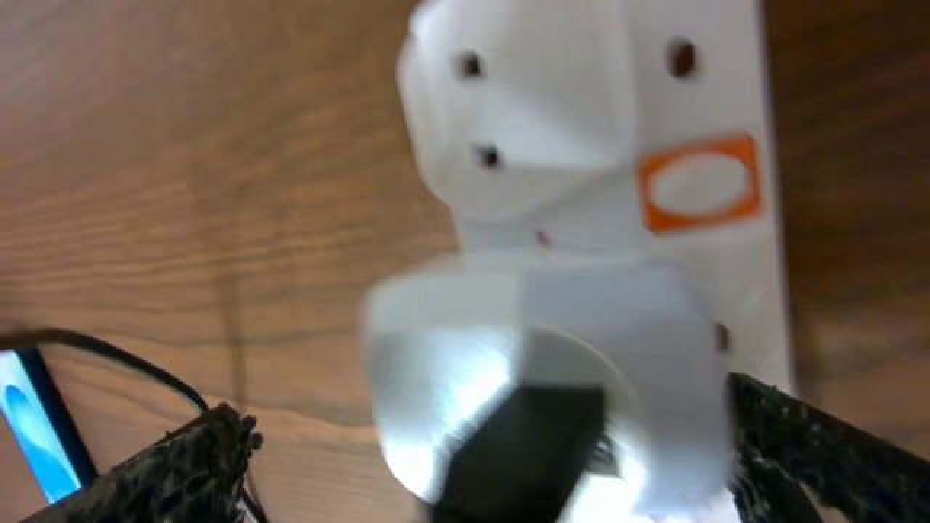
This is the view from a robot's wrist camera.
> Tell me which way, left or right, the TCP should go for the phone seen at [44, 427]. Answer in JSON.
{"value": "left"}
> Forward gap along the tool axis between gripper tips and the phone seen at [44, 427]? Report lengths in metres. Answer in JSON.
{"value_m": 0.153}
